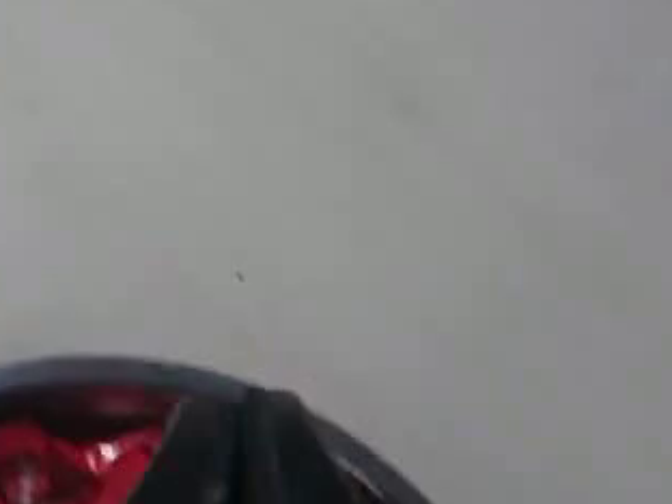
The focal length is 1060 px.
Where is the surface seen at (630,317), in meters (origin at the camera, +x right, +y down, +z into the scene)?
(0.098, 0.022, 0.371)

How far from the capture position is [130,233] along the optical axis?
344mm

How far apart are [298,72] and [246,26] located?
2.7 cm

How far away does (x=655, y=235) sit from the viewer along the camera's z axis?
0.388 meters

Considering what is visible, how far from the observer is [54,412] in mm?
286

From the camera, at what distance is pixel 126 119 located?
36.2 centimetres

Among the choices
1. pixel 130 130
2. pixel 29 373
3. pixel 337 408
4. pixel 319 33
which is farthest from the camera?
pixel 319 33

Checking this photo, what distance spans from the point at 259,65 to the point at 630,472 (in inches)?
7.26

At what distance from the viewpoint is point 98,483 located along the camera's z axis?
286mm

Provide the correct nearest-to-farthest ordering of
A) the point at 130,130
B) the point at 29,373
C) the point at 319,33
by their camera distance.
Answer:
the point at 29,373
the point at 130,130
the point at 319,33

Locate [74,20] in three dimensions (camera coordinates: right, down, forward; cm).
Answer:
(-9.5, -8.4, 37.6)

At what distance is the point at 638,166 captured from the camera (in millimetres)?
400

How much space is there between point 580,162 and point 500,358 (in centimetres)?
8.7

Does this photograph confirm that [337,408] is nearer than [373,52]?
Yes

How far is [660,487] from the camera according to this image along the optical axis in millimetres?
346

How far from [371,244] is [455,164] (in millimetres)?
47

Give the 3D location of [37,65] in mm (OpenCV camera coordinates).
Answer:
(-105, -66, 364)

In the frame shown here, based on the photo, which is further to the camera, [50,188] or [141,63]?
[141,63]

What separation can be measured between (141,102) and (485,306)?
0.451 ft

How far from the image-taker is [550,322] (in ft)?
1.194

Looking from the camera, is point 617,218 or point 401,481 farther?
point 617,218

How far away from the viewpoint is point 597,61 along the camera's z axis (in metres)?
0.419

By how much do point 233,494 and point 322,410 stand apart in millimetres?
240
